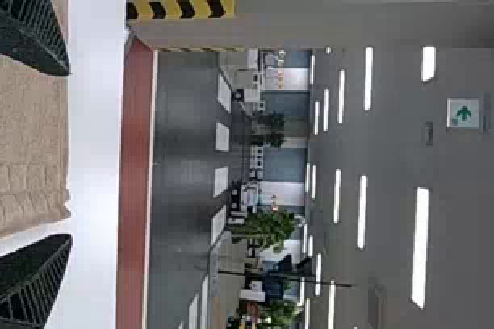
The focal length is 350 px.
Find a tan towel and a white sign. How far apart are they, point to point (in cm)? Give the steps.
Tan towel: at (4, 100), depth: about 32.5 cm
White sign: at (462, 107), depth: about 268.7 cm
Difference in the image plane: about 219.9 cm
Depth difference = 268.7 - 32.5 = 236.2 cm
Total distance = sqrt(difference in the image plane^2 + depth difference^2) = sqrt(219.9^2 + 236.2^2) = 322.7 cm
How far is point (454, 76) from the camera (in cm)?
319.9
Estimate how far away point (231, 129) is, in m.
9.019
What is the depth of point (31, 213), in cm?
35.6
